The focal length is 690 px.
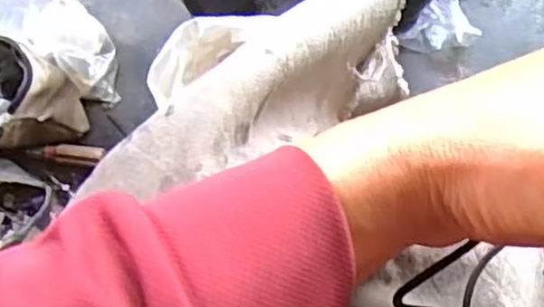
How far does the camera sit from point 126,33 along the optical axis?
74.2cm

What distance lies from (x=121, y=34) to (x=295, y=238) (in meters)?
0.594

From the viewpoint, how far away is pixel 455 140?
19.4 cm

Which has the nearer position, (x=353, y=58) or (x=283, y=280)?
(x=283, y=280)

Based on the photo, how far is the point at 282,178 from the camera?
19.9cm

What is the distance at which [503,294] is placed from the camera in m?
0.325

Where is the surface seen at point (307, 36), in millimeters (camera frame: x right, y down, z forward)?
(16, -53, 306)

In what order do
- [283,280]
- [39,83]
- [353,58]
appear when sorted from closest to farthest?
[283,280] < [353,58] < [39,83]

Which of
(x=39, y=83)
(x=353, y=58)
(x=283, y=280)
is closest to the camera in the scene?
(x=283, y=280)

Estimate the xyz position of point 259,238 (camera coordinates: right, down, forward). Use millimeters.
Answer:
(-3, 23, 189)

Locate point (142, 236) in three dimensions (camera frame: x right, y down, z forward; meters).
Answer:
(-0.033, 0.021, 0.184)

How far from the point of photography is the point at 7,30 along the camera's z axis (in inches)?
26.32

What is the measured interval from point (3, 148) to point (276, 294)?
1.759ft

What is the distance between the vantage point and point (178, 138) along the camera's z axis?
26.8 centimetres

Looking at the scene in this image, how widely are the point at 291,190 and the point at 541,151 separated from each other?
70 millimetres

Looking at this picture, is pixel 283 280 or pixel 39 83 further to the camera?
pixel 39 83

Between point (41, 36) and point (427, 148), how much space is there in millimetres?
571

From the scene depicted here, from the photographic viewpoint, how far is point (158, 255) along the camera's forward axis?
18.0cm

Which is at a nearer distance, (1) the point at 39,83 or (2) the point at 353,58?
(2) the point at 353,58

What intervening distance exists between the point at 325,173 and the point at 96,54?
0.548 m

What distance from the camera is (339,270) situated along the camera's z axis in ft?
0.658

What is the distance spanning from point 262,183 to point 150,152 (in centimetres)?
8.6

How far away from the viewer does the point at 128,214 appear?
191mm
